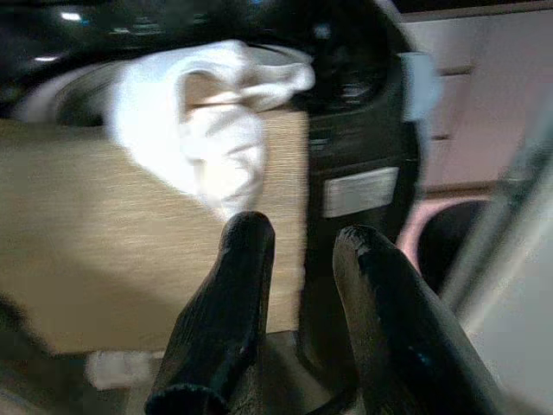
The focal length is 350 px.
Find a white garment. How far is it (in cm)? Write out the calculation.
Position in the image: (210, 155)
Endpoints: (165, 182), (235, 40)
Apparent size = sqrt((235 - 165)^2 + (182 - 40)^2) = 158 px
Actual size: about 12.8 cm
Depth = focal length * actual size / apparent size = 350 * 12.8 / 158 = 28.4 cm
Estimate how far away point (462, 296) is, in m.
0.405
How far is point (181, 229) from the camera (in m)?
0.337
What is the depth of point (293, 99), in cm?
31.8
